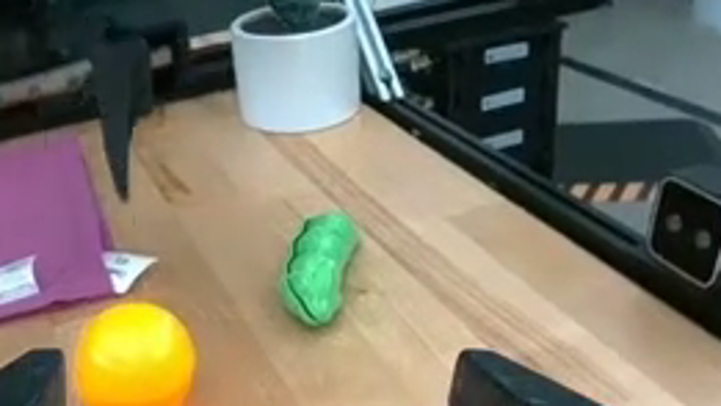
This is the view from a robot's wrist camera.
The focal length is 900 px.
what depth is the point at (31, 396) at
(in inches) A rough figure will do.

3 in.

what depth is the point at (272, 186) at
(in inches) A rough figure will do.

24 in.

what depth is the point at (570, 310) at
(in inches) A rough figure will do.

18 in.

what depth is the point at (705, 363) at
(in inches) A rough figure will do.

16 in.

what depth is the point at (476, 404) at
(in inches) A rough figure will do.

4 in.

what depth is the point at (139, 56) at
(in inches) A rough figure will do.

17 in.

